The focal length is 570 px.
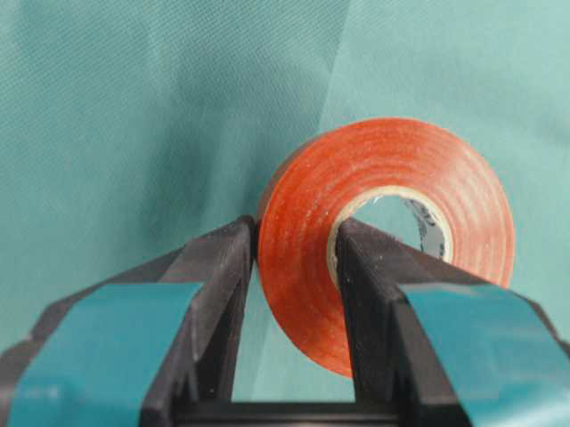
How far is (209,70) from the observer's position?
20.0cm

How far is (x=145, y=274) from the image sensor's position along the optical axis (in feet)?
0.36

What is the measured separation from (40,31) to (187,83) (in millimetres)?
50

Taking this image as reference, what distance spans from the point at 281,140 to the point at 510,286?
0.12 metres

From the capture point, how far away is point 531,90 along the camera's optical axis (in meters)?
0.23

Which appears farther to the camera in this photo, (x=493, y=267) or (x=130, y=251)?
(x=130, y=251)

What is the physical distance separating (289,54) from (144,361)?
0.15 metres

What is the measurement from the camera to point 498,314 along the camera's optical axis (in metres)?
0.08

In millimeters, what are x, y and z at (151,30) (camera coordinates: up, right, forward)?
(62, -43, 194)

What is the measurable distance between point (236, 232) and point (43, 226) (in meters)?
0.09

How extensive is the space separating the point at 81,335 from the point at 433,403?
0.164 feet

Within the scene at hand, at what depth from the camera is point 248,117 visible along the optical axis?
205mm

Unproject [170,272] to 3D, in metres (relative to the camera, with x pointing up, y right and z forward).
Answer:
(-0.012, -0.021, 0.113)

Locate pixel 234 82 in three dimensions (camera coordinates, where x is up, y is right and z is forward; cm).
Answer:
(4.6, -1.5, 20.2)

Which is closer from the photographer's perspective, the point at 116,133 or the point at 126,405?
the point at 126,405

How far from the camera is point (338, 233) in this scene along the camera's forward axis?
0.482 feet

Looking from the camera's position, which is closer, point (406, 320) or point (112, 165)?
point (406, 320)

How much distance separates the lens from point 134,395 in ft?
0.24

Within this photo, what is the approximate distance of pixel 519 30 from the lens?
22.5 centimetres

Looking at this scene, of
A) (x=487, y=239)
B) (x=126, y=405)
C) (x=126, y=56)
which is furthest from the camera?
(x=126, y=56)

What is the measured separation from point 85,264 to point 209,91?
0.07m

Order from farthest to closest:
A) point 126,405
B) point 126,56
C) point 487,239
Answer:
point 126,56 > point 487,239 > point 126,405

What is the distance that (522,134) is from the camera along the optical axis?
0.755 feet
